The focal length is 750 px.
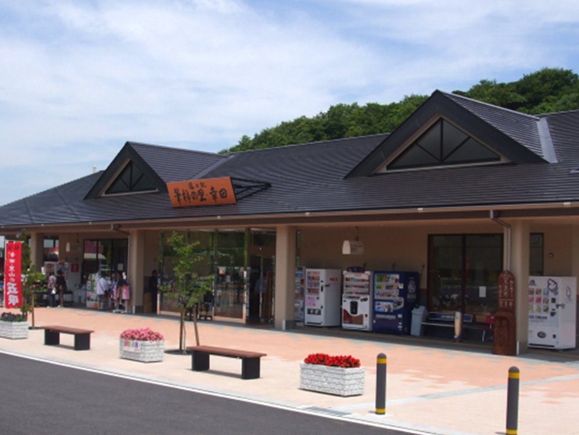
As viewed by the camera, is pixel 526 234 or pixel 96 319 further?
pixel 96 319

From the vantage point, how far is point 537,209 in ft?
52.8

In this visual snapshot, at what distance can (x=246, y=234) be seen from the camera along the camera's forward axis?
24.2 metres

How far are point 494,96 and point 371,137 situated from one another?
34077 millimetres

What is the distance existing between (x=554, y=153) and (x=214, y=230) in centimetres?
1154

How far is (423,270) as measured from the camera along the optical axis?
2204 cm

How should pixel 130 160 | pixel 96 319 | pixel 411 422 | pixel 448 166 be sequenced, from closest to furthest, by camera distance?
pixel 411 422 → pixel 448 166 → pixel 96 319 → pixel 130 160

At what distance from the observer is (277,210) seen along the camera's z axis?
21.6 metres

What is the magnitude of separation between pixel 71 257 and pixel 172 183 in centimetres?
1176

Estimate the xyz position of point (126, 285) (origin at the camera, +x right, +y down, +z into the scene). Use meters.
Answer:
(-6.09, 2.52, 27.74)

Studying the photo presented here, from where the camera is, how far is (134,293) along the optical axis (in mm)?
27630

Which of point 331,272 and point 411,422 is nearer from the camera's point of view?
point 411,422

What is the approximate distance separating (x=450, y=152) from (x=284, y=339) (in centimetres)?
680

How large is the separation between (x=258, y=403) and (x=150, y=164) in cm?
1963

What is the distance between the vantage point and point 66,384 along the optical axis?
1202 centimetres

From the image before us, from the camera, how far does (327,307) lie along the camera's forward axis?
2341 centimetres

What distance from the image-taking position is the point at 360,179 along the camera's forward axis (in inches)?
867

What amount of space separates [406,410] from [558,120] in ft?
44.2

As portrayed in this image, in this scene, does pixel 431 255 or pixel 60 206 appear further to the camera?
pixel 60 206

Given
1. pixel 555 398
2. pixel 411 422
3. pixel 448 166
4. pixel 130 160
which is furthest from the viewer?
pixel 130 160

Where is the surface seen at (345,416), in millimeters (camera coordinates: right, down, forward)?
(765, 2697, 10209)

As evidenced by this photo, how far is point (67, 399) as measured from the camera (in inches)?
418

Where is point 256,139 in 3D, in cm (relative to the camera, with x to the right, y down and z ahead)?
(-320, -768, 7307)
